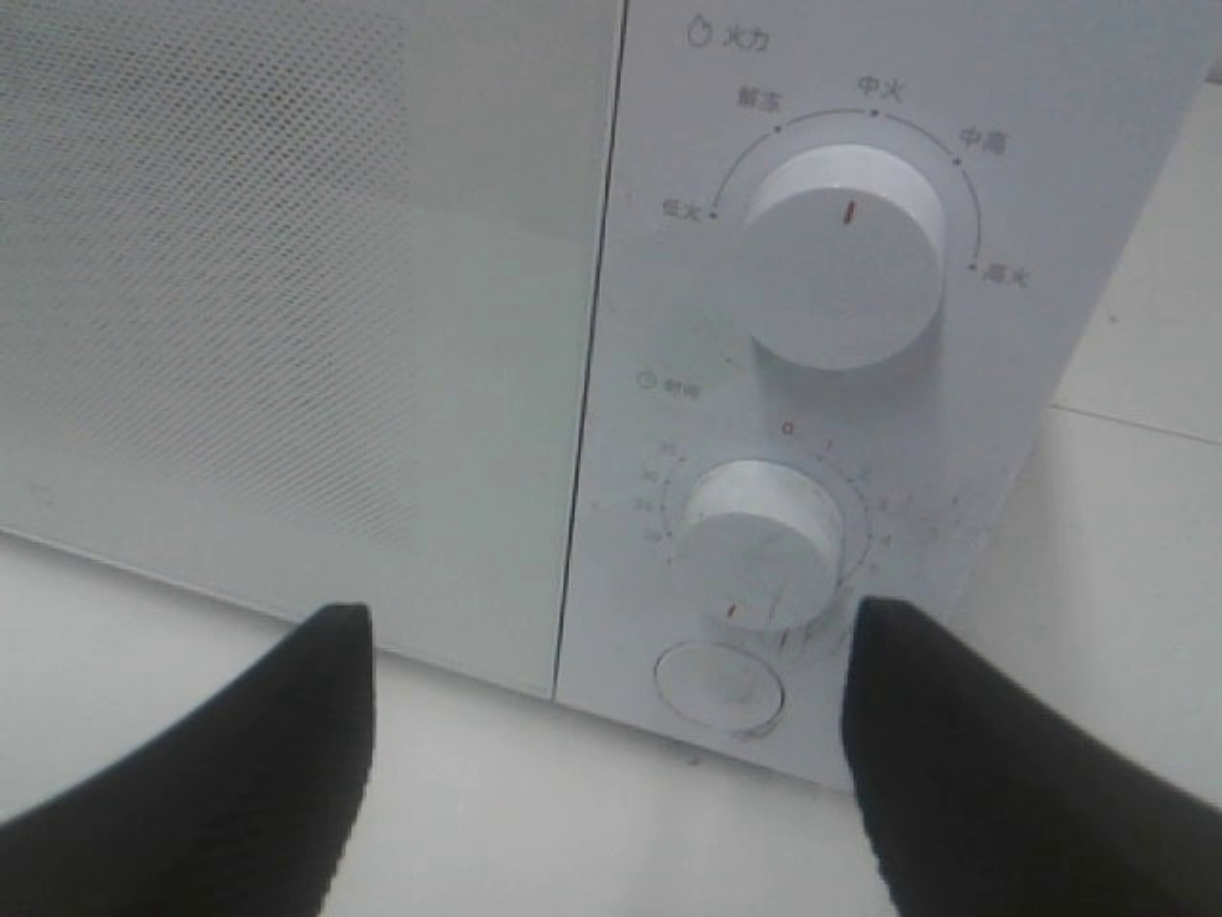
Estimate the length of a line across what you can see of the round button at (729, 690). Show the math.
Physical span ≈ 3.5 cm
Endpoints: (658, 667), (779, 707)
Span in pixels = sqrt((779 - 658)^2 + (707 - 667)^2) = 127 px
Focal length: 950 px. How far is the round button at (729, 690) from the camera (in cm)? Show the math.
Depth = focal length * physical span / span in pixels = 950 * 3.5 / 127 = 26.2 cm
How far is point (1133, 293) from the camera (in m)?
0.571
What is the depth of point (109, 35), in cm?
20.1
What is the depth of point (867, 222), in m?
0.161
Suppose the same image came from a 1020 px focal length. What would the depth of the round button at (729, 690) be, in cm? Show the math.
Depth = focal length * physical span / span in pixels = 1020 * 3.5 / 127 = 28.1 cm
